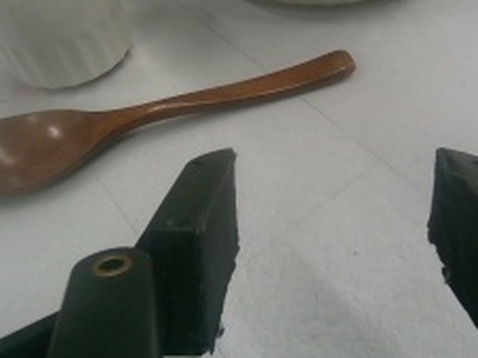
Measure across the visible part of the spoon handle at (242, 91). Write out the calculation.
Real size ≈ 11.5 cm
Endpoints: (104, 129), (352, 62)
Size in pixels = sqrt((352 - 104)^2 + (129 - 62)^2) = 257 px
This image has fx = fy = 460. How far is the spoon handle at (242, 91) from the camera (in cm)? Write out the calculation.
Distance = focal length * real size / size in pixels = 460 * 11.5 / 257 = 20.6 cm
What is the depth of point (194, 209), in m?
0.077
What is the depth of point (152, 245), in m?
0.072
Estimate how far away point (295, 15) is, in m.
0.252
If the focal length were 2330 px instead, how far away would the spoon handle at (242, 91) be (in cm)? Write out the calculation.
Distance = focal length * real size / size in pixels = 2330 * 11.5 / 257 = 104.3 cm
